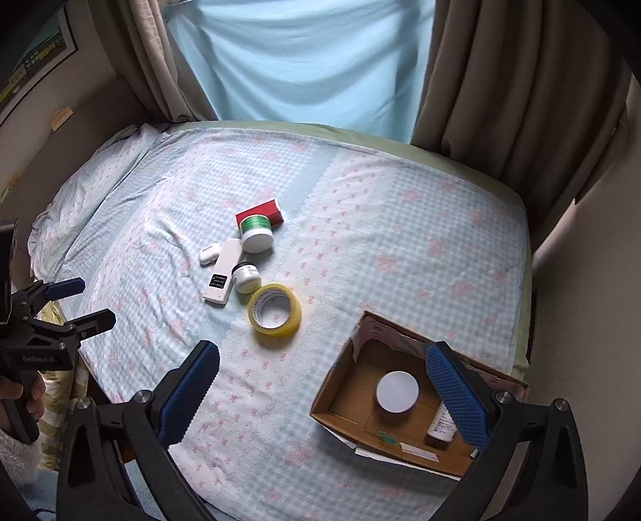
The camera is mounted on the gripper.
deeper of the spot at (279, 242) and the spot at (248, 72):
spot at (248, 72)
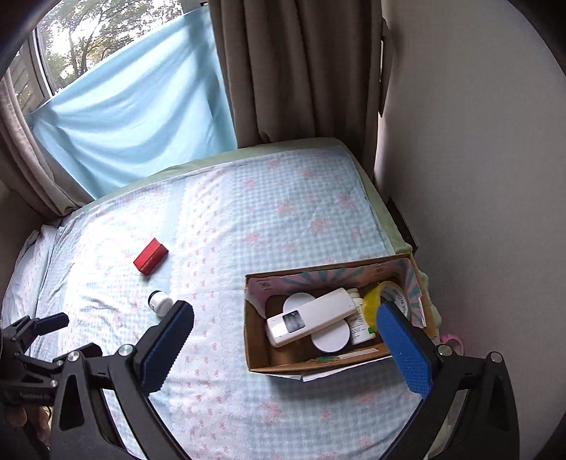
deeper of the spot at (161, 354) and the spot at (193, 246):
spot at (193, 246)
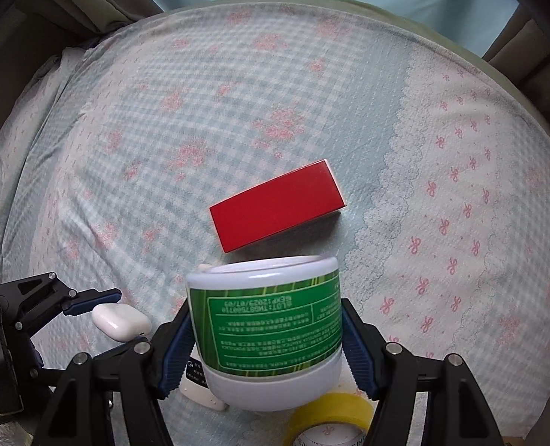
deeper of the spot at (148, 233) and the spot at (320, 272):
spot at (148, 233)
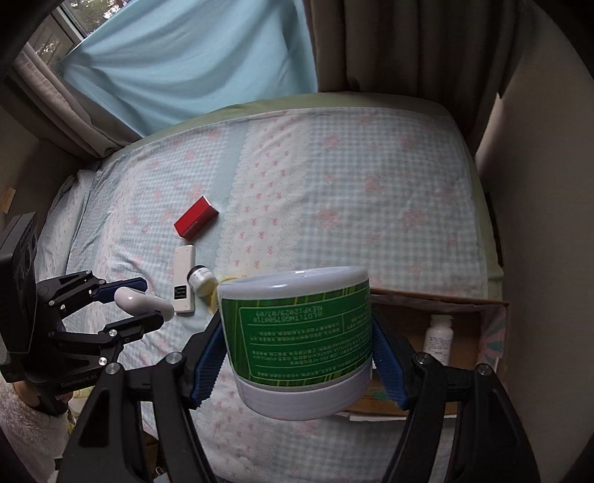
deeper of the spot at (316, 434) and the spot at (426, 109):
spot at (426, 109)
